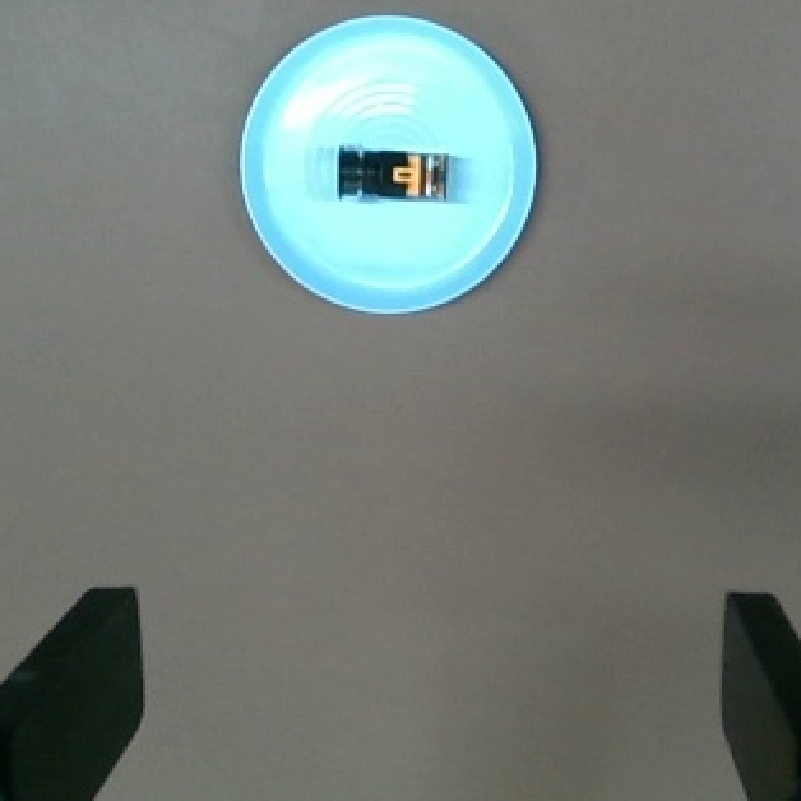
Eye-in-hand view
Measured across, the light blue plate comes to 185 mm.
Seen from the camera, the light blue plate lies at a depth of 625 mm.
